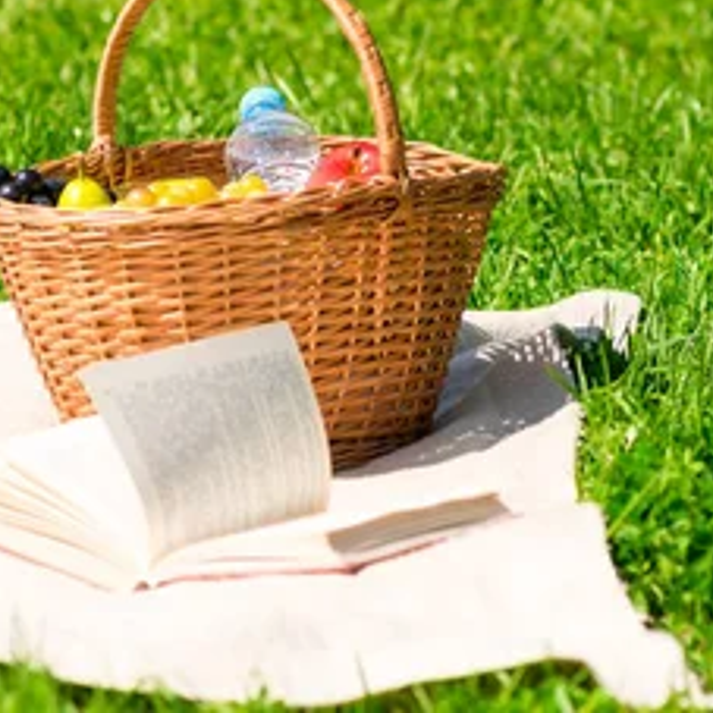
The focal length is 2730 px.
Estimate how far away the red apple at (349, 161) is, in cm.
371.5
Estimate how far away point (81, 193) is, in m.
3.684
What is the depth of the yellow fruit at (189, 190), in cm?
365.0
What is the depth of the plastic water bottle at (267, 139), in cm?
390.2
